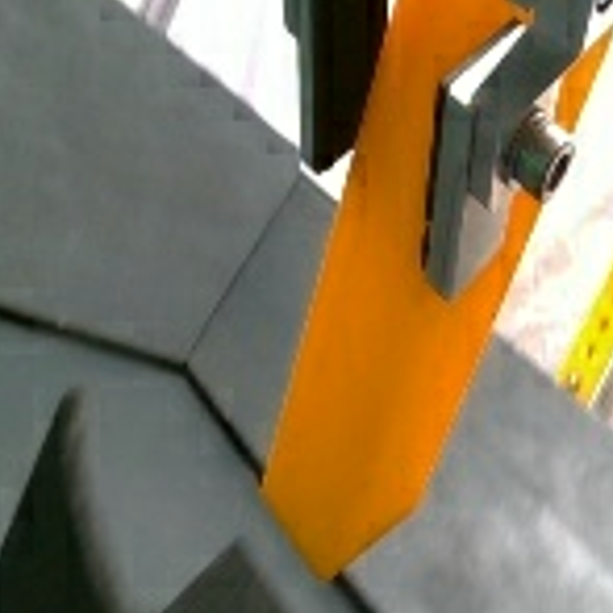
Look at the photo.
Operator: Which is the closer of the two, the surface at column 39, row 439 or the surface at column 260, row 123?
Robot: surface at column 39, row 439
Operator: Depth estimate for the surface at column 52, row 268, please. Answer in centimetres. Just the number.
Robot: 43.5
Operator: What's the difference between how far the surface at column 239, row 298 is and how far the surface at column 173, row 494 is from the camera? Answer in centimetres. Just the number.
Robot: 18.2
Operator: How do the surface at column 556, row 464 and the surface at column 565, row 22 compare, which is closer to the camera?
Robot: surface at column 565, row 22
